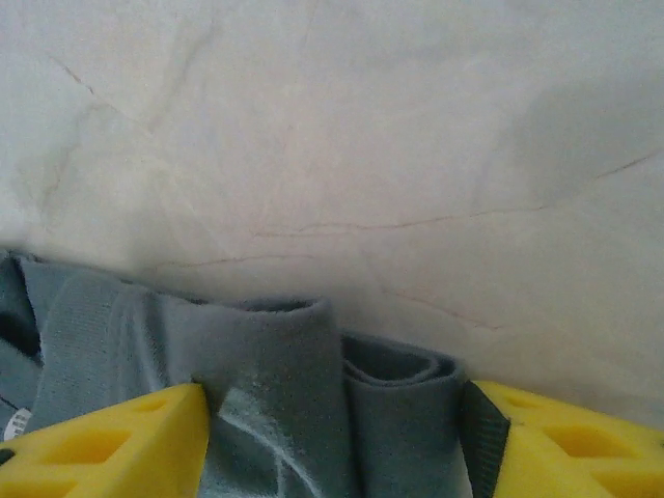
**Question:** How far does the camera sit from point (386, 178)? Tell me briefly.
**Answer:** About 9.3 centimetres from the camera.

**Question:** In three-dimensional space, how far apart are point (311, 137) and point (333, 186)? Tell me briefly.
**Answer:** Best guess: 1.3 centimetres.

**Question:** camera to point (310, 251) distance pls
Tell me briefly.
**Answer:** It's 10.8 centimetres away.

